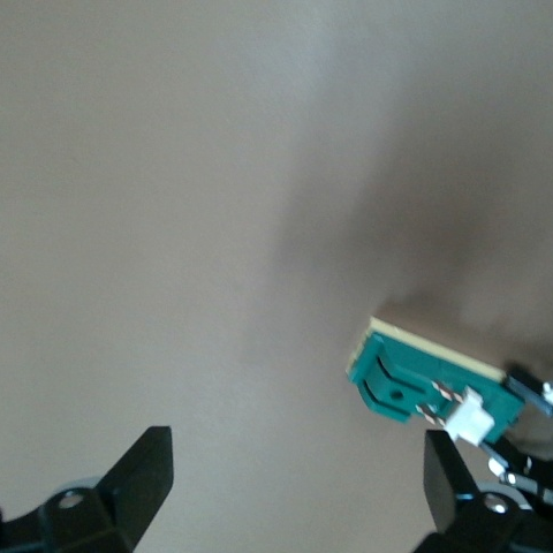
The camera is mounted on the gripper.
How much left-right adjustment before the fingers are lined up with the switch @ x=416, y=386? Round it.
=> 7 centimetres right
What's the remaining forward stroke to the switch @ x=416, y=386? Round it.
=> Roughly 12 centimetres
